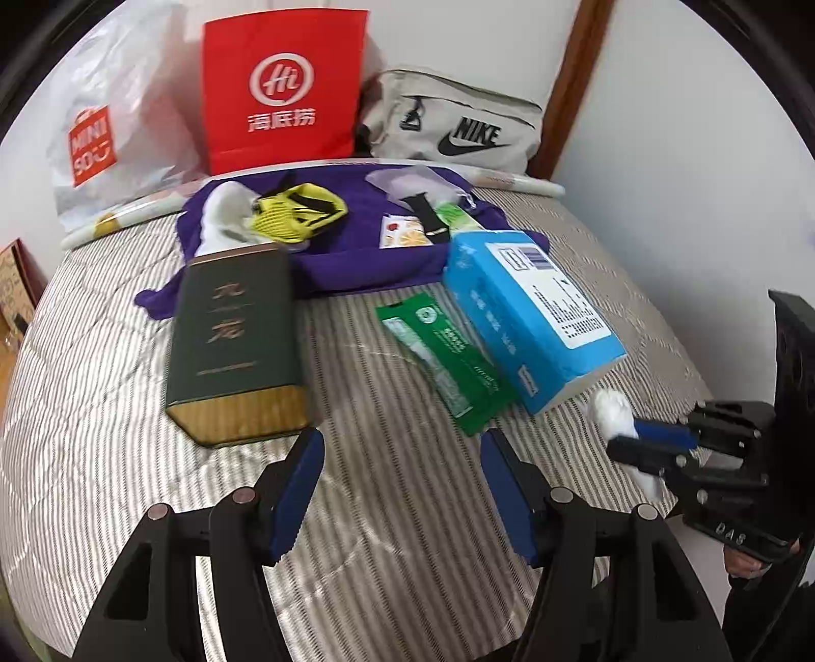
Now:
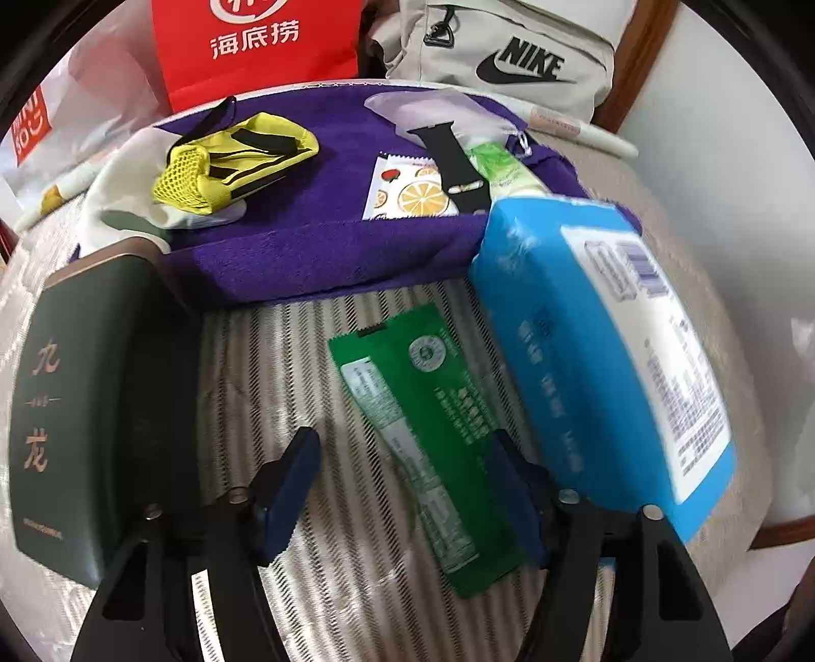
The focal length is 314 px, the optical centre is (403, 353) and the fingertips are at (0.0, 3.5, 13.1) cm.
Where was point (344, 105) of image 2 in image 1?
[351, 178]
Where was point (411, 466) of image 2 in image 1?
[427, 363]
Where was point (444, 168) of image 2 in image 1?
[423, 221]
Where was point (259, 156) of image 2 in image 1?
[313, 212]
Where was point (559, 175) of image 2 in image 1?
[493, 219]
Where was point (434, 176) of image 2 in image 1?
[418, 227]
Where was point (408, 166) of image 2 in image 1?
[402, 221]
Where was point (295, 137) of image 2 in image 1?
[332, 202]
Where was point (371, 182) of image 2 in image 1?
[381, 231]
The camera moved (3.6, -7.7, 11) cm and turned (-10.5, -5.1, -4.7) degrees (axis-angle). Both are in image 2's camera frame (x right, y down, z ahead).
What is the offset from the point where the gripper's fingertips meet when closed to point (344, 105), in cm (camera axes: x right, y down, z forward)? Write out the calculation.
In image 1: (351, 178)
Lens distortion: too large to triangulate
Depth ≈ 20.7 cm
Right of the camera ≈ -5.2 cm
Down from the camera ≈ -21.7 cm
Offset = (right, down, depth) − fingertips = (-5.2, -21.7, 20.7) − (0.0, 3.5, 13.1) = (-5.2, -25.2, 7.6) cm
Between the fingers? no
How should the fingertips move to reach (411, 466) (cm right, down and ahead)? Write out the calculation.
In image 1: (427, 363)
Lens distortion: small
With the camera's turn undone = (427, 363) rotated by (10.5, 5.1, 4.7) degrees = (457, 308)
Shift in y = 308 − 466 = -158 px
Pixels from centre = 308 − 353 = -45 px
Depth = (focal length × move down − pixels from centre × move ahead) / shift = (314 × (-7.7) − (-45) × 11) / (-158) = (-2417.8 − (-495)) / (-158) = -1922.8 / (-158) = 12.2 cm
Right of the camera ≈ 0.3 cm
Down from the camera ≈ 4.6 cm
Offset = (right, down, depth) − fingertips = (0.3, 4.6, 12.2) − (0.0, 3.5, 13.1) = (0.3, 1.1, -0.9) cm
Between the fingers? yes
